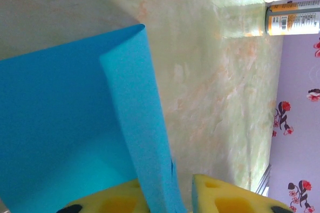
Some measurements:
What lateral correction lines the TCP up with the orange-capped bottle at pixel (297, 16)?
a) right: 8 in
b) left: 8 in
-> a) right: 8 in
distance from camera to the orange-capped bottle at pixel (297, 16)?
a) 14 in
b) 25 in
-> a) 14 in
